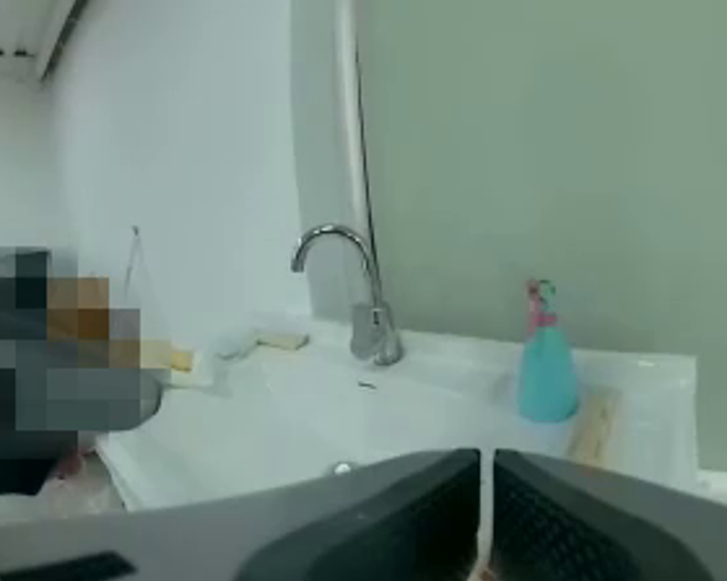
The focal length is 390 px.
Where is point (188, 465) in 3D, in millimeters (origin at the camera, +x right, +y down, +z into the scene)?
(-321, 305, 689)

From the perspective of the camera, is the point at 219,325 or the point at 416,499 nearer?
the point at 416,499

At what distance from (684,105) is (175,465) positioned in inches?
42.57

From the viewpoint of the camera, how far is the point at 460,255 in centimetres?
86.6

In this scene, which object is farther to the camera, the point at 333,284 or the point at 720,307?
the point at 333,284

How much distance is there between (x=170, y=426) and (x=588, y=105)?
0.96 meters

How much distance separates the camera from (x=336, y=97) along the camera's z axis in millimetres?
938

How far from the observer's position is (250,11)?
897 millimetres

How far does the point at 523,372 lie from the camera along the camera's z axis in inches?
19.17

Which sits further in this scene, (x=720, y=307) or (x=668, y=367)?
(x=720, y=307)

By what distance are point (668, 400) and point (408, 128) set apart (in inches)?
30.71

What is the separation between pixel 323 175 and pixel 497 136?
0.42m

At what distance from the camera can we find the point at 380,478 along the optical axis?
9.2 centimetres

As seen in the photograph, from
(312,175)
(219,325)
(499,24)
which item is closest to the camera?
(499,24)

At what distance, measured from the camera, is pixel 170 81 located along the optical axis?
1.25 meters

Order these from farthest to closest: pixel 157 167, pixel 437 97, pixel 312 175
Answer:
pixel 157 167, pixel 312 175, pixel 437 97

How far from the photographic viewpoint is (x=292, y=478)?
2.144 ft

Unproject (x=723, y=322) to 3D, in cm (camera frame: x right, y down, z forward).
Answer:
(62.4, 7.1, 50.1)

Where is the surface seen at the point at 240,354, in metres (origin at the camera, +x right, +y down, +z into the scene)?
(-0.281, 0.143, 0.922)

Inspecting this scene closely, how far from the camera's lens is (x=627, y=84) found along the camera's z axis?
20.71 inches

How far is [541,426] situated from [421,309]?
556mm

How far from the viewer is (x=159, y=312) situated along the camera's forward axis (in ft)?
5.50

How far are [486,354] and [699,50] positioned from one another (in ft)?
2.13
